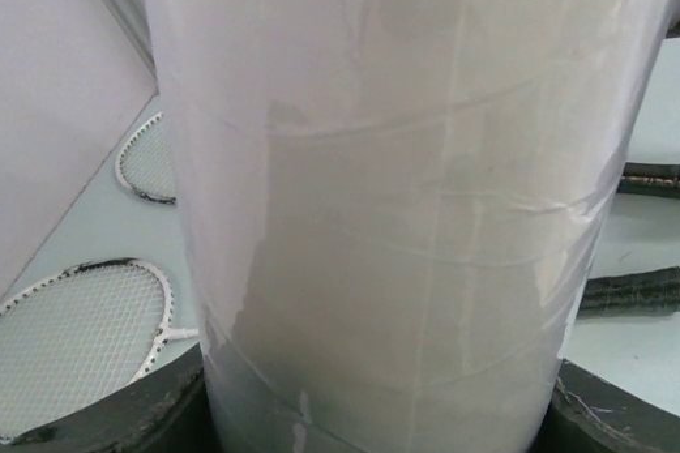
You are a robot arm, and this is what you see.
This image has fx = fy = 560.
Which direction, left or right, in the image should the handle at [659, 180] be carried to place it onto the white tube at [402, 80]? left
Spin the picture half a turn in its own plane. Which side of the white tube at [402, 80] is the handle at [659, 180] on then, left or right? left
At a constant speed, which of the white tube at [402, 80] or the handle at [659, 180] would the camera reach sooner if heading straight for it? the white tube
